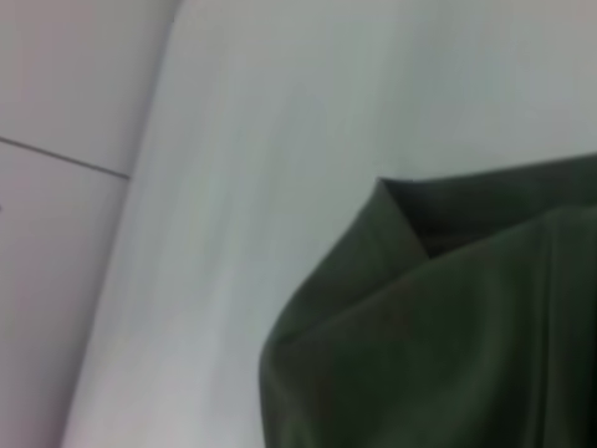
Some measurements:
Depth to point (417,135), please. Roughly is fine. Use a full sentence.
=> The camera is separated from point (417,135) by 15 in.
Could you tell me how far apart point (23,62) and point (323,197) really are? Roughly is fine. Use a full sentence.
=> As the crow flies, point (23,62) to point (323,197) is 18 in.
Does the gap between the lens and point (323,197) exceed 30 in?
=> No
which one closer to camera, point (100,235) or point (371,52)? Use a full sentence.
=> Comparing point (100,235) with point (371,52), the nearer to the camera is point (371,52).
